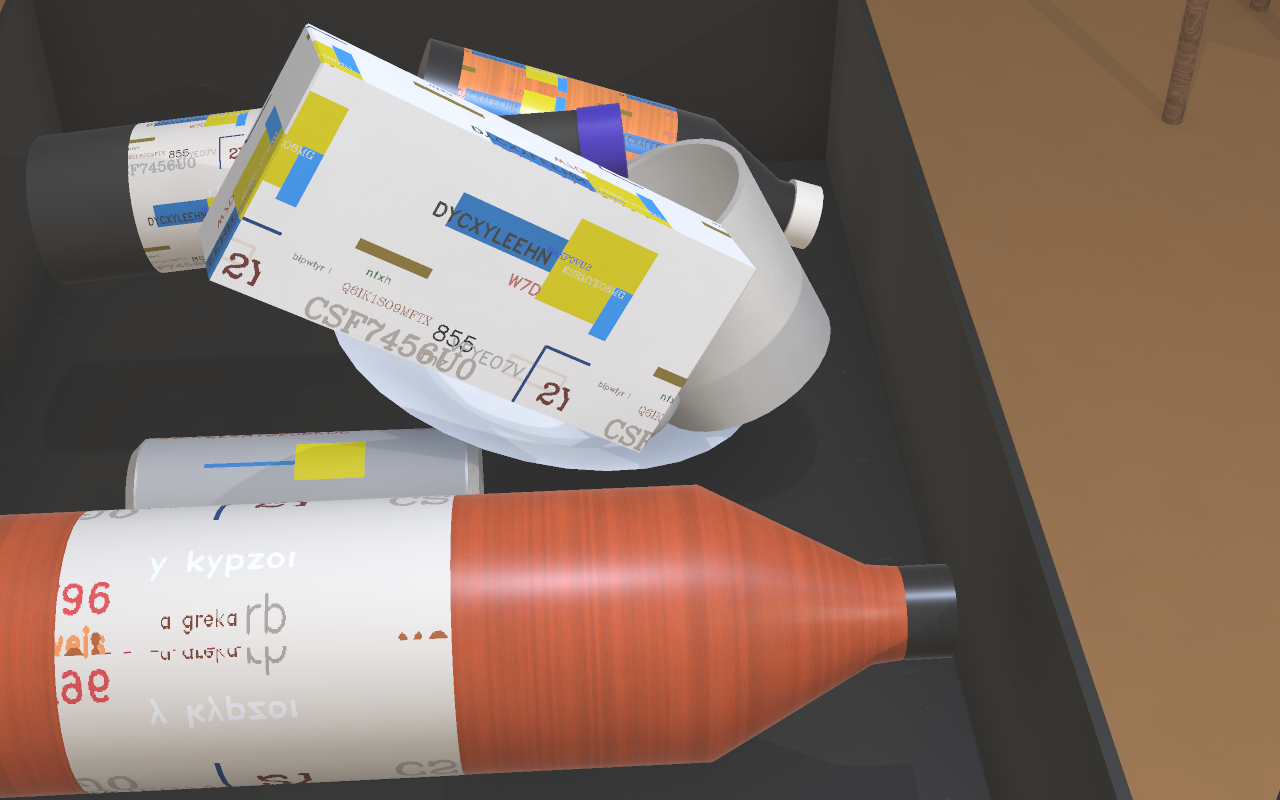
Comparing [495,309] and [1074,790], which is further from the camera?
[495,309]

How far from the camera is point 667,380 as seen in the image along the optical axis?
0.640 meters

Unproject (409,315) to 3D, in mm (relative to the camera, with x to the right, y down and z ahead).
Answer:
(-77, -28, 598)

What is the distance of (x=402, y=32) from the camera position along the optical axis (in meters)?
0.889

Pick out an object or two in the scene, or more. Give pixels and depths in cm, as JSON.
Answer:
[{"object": "bottle", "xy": [426, 636], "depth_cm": 52.8}]

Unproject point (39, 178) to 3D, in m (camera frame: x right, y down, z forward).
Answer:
(-0.232, -0.086, 0.696)

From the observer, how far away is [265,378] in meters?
0.809

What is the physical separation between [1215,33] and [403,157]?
2.280 metres

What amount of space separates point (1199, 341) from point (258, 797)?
1.629m

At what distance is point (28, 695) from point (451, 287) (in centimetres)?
18.4

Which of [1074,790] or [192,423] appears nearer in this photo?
[1074,790]

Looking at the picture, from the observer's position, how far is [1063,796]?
1.767ft

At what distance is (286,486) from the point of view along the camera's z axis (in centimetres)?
68.3

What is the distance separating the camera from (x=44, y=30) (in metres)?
0.877

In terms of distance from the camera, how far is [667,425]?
741 mm

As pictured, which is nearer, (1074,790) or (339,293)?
(1074,790)

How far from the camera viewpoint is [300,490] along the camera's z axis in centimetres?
68.3
